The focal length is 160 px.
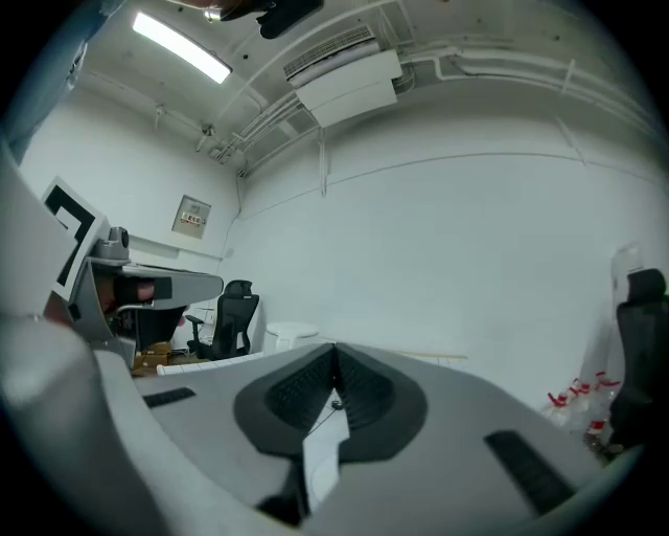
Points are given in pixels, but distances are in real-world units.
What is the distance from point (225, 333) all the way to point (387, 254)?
1412 mm

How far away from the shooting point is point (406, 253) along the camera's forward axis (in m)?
0.95

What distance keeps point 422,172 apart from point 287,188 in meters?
1.41

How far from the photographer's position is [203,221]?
1763mm

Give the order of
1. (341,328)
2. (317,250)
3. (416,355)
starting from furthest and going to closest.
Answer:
(317,250) > (341,328) > (416,355)

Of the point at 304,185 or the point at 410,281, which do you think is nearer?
the point at 410,281

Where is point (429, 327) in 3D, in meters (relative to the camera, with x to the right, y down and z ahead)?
(0.526, 0.354, 0.802)

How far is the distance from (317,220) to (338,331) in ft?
3.08

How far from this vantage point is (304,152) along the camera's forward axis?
170.5 centimetres

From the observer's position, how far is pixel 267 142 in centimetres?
183.6

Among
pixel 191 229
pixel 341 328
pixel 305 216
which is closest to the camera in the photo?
pixel 341 328

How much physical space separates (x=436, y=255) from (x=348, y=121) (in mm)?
1827

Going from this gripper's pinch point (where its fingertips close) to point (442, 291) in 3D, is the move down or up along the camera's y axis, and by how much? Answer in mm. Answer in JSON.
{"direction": "down", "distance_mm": 96}

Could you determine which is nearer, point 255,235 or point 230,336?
point 230,336

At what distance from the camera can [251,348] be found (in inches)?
58.75

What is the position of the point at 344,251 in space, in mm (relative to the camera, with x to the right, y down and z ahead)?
(50, -104, 1170)

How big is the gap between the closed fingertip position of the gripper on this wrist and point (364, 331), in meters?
0.97

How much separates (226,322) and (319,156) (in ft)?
6.20

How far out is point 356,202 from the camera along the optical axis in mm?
1206

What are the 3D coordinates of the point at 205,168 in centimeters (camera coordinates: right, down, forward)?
(-194.1, -143.3, 168.9)

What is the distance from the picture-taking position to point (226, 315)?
109.5 centimetres

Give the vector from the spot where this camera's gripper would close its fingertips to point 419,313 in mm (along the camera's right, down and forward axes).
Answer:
(487, 228, 738)

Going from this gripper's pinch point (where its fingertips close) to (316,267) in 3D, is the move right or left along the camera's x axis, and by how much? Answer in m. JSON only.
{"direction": "left", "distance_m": 0.167}

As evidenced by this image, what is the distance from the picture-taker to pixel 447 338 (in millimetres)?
738

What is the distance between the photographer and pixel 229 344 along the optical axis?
1.11 meters

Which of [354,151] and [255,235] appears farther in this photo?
[255,235]

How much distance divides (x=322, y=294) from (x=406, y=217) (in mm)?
821
